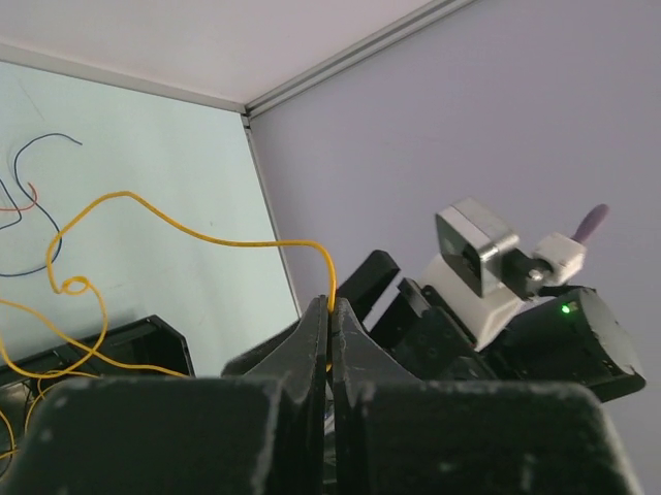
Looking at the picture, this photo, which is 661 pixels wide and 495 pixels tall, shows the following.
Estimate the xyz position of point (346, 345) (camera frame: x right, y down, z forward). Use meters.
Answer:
(0.003, 0.022, 0.093)

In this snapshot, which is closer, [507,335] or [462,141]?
[507,335]

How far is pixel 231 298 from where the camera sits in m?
0.750

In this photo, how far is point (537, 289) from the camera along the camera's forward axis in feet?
0.675

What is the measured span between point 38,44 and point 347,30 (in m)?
0.496

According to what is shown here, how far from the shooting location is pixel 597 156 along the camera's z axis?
2.189ft

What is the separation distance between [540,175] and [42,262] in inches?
30.37

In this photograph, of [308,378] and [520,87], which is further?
[520,87]

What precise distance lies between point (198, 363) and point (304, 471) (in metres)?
0.645

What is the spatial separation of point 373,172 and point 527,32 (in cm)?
36.8

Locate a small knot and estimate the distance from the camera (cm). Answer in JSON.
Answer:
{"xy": [70, 283], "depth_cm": 51.4}

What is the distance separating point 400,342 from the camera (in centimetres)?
26.0

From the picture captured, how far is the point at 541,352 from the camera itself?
251mm

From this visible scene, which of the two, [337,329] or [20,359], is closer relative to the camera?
[337,329]

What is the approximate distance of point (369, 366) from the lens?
3.21 inches

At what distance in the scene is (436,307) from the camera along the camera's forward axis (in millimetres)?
231

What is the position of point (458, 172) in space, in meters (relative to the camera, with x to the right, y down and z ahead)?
(0.238, -0.150, 0.774)

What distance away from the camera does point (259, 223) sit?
0.870m

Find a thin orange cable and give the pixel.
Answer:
(248, 243)
